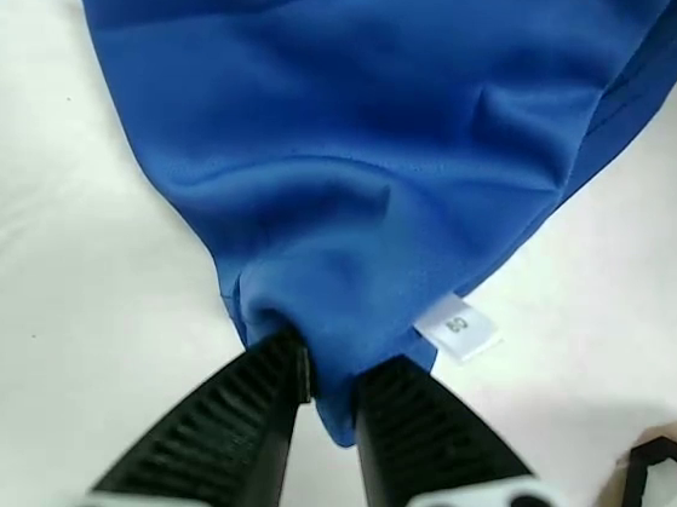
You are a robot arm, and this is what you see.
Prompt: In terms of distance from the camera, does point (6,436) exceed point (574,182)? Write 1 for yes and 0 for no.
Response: 1

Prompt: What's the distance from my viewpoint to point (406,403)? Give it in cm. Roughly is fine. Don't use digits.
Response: ten centimetres

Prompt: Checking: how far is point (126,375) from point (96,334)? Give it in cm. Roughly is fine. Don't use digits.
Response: two centimetres

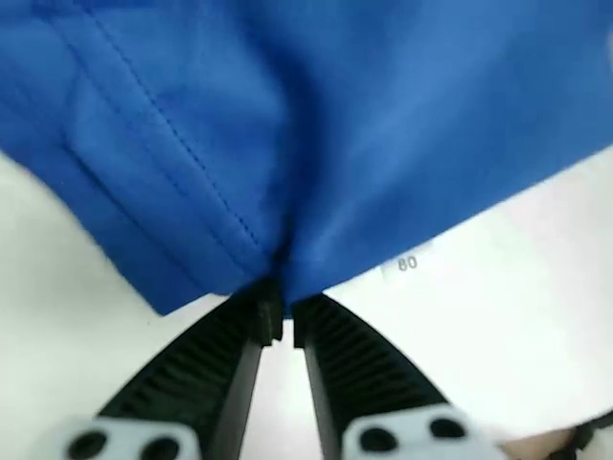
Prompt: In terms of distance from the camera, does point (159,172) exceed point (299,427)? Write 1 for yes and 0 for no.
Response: 0

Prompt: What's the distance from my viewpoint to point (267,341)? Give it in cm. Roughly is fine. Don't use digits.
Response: twelve centimetres

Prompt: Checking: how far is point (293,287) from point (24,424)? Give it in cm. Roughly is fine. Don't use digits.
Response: eleven centimetres

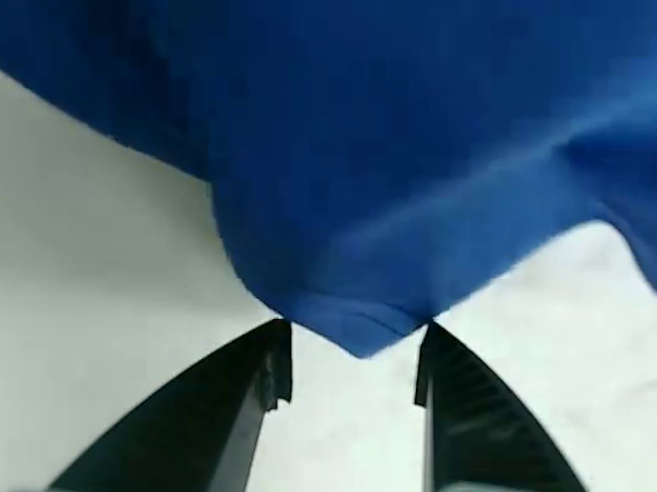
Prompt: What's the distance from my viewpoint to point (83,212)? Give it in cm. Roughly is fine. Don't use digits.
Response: twelve centimetres

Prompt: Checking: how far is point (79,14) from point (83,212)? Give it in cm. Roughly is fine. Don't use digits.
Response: four centimetres

